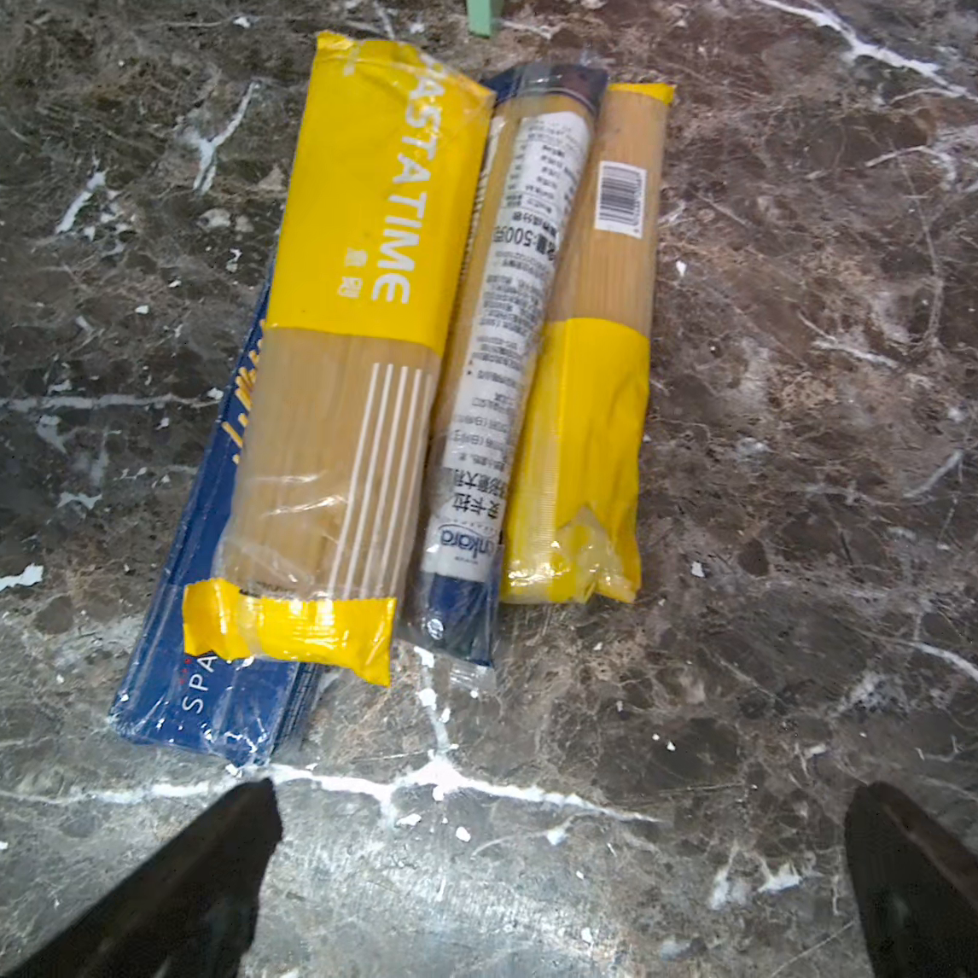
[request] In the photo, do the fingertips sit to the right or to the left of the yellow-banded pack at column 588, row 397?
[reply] left
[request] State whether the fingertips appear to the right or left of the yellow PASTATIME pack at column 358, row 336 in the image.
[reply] right
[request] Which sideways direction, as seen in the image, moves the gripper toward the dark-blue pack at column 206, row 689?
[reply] left
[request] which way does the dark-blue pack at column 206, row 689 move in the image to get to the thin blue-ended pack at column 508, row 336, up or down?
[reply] up
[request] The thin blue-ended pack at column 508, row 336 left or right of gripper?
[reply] left
